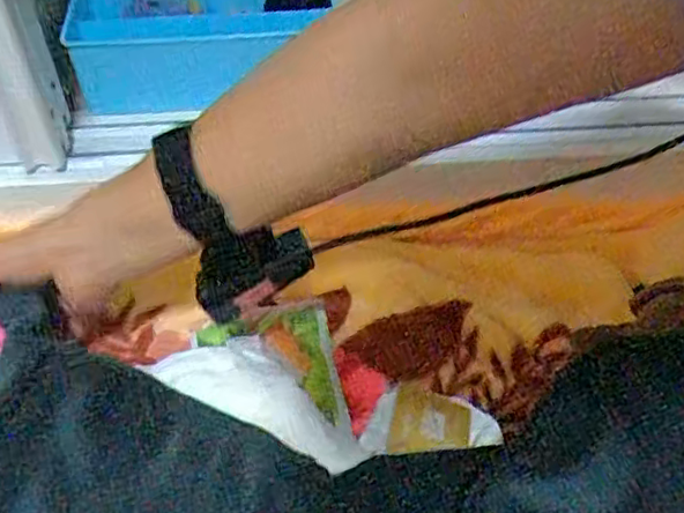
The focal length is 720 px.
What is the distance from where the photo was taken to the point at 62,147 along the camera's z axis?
615 millimetres

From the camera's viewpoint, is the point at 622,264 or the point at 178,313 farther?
the point at 622,264

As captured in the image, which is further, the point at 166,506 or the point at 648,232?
the point at 648,232

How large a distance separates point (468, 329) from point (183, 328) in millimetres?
217

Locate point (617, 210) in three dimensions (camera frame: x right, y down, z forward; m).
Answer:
(0.248, -0.041, 0.643)

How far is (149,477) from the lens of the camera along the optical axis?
39.8 cm

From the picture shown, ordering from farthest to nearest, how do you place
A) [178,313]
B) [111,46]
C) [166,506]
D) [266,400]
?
1. [111,46]
2. [178,313]
3. [266,400]
4. [166,506]

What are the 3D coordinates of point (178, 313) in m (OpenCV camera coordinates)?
(-0.125, 0.044, 0.548)

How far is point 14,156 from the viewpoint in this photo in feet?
1.97

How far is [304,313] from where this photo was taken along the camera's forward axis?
0.53m

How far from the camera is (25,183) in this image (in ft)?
1.97

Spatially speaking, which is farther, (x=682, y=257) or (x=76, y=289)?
(x=682, y=257)

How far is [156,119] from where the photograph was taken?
66.0 cm

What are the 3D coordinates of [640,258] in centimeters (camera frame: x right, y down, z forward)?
(26.8, 0.2, 64.2)

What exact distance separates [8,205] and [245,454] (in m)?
0.33

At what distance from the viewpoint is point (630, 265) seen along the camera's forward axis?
2.105ft

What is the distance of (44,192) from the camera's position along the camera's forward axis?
1.966ft

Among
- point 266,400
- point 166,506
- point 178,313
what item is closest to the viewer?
point 166,506

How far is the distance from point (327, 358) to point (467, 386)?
10.2 cm

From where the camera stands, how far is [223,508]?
0.39 metres

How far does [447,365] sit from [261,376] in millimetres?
147

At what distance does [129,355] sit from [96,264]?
12.6 cm

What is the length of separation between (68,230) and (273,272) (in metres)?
0.12
